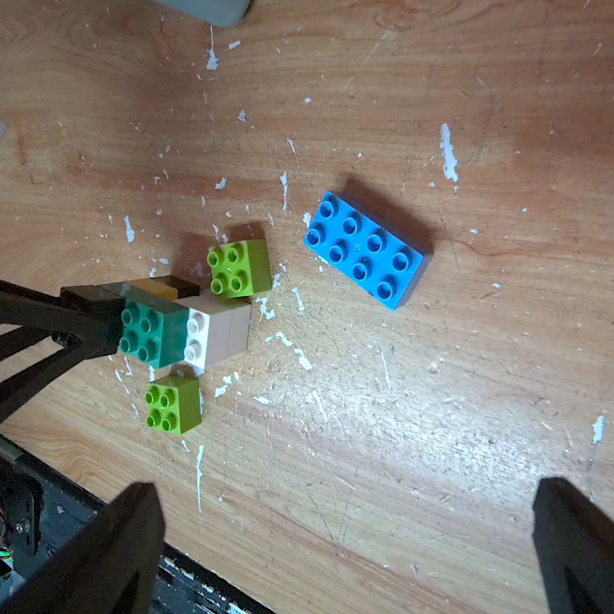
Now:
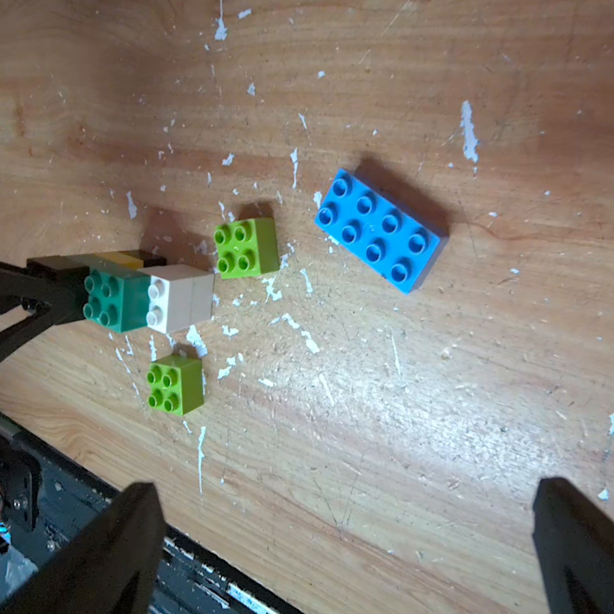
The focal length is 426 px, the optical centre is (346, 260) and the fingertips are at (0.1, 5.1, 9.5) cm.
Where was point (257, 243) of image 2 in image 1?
[249, 264]
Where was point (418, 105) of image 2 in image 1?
[400, 128]
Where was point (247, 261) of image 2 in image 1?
[239, 281]
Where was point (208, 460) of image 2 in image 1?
[207, 478]
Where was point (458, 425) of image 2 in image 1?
[447, 438]
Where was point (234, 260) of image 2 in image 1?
[227, 281]
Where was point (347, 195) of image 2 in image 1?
[333, 216]
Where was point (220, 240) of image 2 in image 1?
[213, 262]
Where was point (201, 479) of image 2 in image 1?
[199, 498]
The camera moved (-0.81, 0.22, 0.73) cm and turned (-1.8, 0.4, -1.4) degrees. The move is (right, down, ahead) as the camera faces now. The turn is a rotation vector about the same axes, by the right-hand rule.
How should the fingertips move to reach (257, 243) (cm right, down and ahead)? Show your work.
In image 1: (249, 264)
Lens distortion: small
Corrected for the turn = (249, 264) rotated by (1.8, -0.4, 1.4) degrees = (246, 248)
Disparity in x = 246 - 257 = -11 px
Pixels from centre = 246 - 346 = -100 px
Depth = (focal length * move right - pixels from centre * move ahead) / disparity = (426 * (-0.81) - (-100) * 0.73) / (-11) = (-345.06 - (-73)) / (-11) = -272.06 / (-11) = 24.7 cm
Right of the camera = (x - centre x) * depth / focal length = (257 - 346) * 24.7 / 426 = -5.2 cm
Down from the camera = (y - centre y) * depth / focal length = (243 - 260) * 24.7 / 426 = -1.0 cm
Offset = (right, down, depth) - fingertips = (-5.2, -1.0, 24.7) - (0.1, 5.1, 9.5) = (-5.3, -6.1, 15.2) cm
If I closed now, would that point be between the fingertips? no
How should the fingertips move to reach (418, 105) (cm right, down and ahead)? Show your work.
In image 1: (400, 128)
Lens distortion: small
Corrected for the turn = (400, 128) rotated by (1.8, -0.4, 1.4) degrees = (401, 115)
Disparity in x = 401 - 418 = -17 px
Pixels from centre = 401 - 346 = 55 px
Depth = (focal length * move right - pixels from centre * move ahead) / disparity = (426 * (-0.81) - 55 * 0.73) / (-17) = (-345.06 - 40.15) / (-17) = -385.21 / (-17) = 22.7 cm
Right of the camera ≈ 3.9 cm
Down from the camera ≈ -7.7 cm
Offset = (right, down, depth) - fingertips = (3.9, -7.7, 22.7) - (0.1, 5.1, 9.5) = (3.8, -12.8, 13.2) cm
If I closed now, would that point be between the fingertips? no
